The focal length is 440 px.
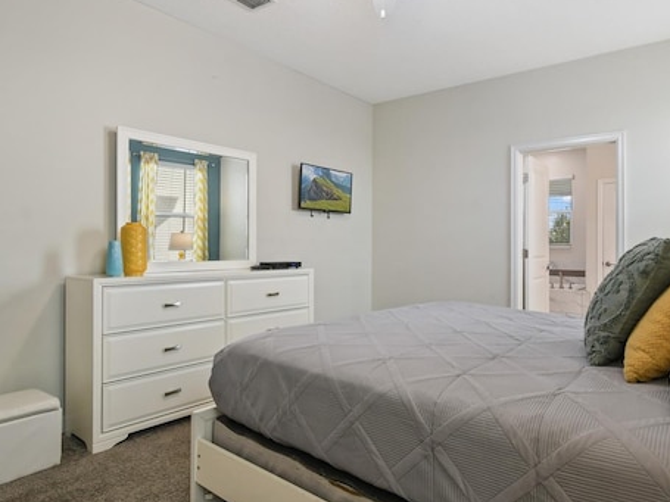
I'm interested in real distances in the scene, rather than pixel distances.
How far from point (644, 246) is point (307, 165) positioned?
299 cm

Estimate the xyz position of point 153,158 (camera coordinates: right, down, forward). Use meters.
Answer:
(-1.18, -0.62, 3.00)

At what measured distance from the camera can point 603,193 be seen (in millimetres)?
5827

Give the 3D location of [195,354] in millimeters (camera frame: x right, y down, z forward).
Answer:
(-851, 634, 2836)

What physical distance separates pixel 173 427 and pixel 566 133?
3.63m

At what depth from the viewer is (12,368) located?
8.32 feet

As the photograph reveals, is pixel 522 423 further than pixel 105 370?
No

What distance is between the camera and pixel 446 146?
13.9 feet

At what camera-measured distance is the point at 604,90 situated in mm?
3295

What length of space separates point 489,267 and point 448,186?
0.90 metres

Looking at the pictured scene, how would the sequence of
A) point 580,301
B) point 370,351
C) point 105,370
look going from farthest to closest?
1. point 580,301
2. point 105,370
3. point 370,351

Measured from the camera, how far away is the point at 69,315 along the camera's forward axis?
2.63 meters

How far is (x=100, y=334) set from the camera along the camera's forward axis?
243 centimetres

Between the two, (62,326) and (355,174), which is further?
(355,174)

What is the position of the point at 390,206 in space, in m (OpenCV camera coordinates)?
(0.62, -0.48, 4.69)

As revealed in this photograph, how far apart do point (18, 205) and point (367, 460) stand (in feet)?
7.73

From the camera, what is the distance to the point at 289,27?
314 cm

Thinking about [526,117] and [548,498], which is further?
[526,117]

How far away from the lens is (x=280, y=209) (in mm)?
3886

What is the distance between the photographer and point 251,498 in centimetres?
156

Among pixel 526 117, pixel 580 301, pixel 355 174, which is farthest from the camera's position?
pixel 580 301

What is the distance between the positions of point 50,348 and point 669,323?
2956mm

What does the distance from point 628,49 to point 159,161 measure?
3.60 meters
